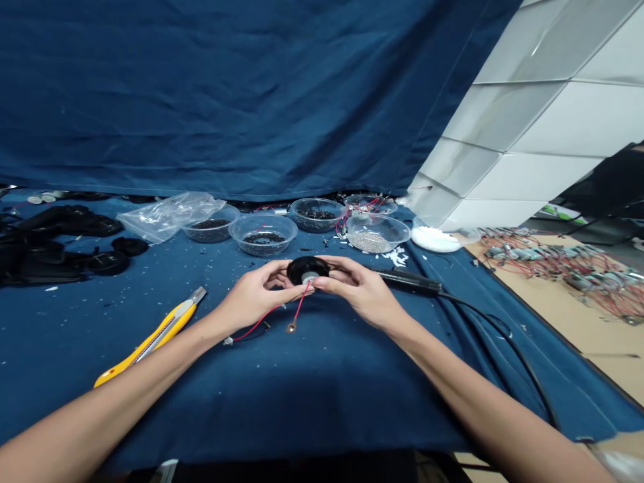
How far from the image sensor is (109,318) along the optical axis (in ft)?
0.88

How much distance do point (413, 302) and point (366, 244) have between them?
0.590ft

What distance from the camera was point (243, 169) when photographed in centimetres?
50.8

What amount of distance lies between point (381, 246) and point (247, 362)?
0.39m

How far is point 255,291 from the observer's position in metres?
0.24

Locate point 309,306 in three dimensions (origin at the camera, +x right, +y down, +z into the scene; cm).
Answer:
(-2.2, 14.3, 35.2)

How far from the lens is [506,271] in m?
0.50

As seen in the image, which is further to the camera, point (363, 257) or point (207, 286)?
point (363, 257)

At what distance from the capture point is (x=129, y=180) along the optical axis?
19.62 inches

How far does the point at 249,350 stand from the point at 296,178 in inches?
19.51

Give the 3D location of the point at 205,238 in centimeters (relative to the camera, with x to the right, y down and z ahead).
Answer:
(-25.6, -0.8, 43.5)

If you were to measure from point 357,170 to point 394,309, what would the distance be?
1.595 ft

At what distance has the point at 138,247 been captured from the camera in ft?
1.25

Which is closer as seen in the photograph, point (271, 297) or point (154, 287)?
point (271, 297)

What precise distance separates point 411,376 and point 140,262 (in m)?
0.50

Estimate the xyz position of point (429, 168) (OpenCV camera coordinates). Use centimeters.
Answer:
(29.2, -26.8, 63.1)

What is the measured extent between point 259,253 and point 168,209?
0.27m

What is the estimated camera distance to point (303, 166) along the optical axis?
518mm

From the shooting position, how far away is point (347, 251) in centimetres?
48.7

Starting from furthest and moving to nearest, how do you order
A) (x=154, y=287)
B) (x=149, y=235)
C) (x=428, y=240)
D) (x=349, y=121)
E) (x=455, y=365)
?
1. (x=428, y=240)
2. (x=349, y=121)
3. (x=149, y=235)
4. (x=154, y=287)
5. (x=455, y=365)

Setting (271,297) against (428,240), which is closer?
(271,297)

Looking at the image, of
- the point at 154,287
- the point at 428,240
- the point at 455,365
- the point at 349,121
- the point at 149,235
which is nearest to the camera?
the point at 455,365

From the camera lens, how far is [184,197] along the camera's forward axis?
0.48m
